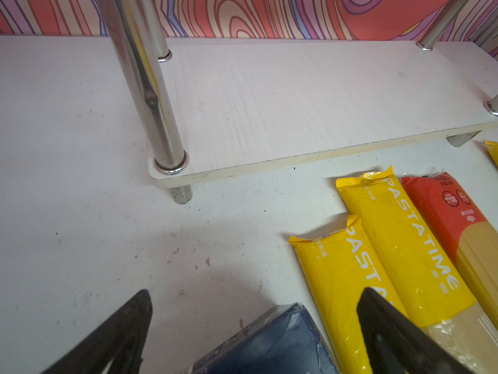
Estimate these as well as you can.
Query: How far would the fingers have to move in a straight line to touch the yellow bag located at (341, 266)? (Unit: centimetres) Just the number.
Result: 14.6
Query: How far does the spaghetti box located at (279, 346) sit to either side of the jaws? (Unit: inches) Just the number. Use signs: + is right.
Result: 0.7
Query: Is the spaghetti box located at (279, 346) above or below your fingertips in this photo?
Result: below
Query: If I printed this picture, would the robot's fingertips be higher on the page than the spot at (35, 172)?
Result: no
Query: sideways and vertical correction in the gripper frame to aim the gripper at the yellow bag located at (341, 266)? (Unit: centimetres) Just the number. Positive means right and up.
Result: 8.9, -7.4
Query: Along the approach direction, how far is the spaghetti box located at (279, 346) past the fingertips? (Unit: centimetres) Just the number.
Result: 1.2
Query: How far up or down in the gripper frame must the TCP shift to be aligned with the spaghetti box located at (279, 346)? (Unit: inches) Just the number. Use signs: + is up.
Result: -2.1
